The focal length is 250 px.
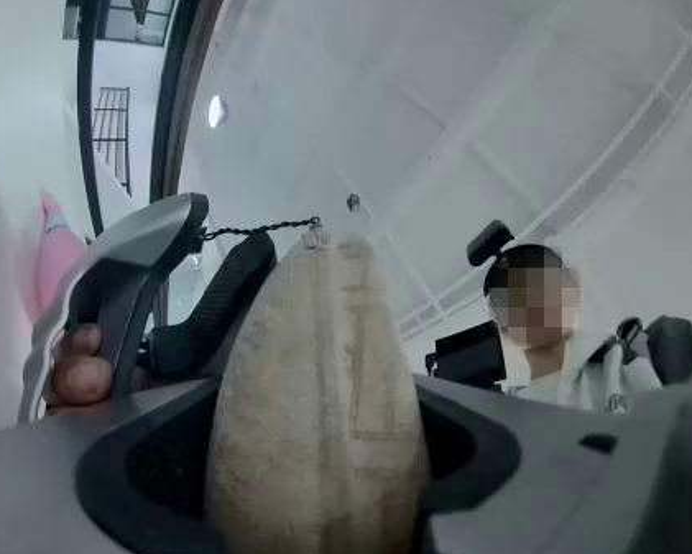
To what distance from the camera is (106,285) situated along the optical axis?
78 mm

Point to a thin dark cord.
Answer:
(250, 232)

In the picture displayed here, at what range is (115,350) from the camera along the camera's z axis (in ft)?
0.241

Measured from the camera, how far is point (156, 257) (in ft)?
0.273

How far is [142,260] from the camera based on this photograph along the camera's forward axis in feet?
0.267

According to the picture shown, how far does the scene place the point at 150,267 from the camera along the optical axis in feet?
0.269
